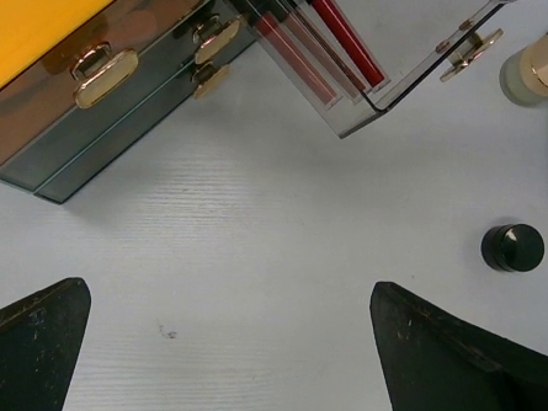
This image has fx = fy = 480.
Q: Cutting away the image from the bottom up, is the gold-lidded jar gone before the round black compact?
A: No.
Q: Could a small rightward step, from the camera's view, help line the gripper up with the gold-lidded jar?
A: Yes.
